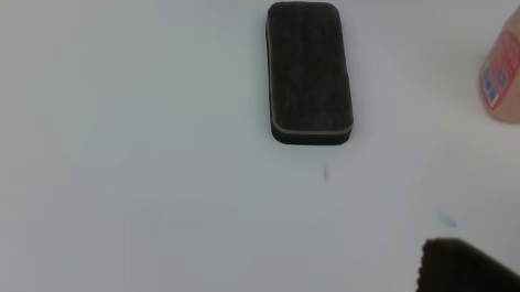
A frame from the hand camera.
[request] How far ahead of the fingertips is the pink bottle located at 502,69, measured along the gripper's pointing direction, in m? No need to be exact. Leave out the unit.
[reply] 0.28
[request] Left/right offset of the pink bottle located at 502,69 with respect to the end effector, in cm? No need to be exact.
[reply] right 20
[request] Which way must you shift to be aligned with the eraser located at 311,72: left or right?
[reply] right
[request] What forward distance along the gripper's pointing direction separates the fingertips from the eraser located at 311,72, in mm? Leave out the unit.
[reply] 308
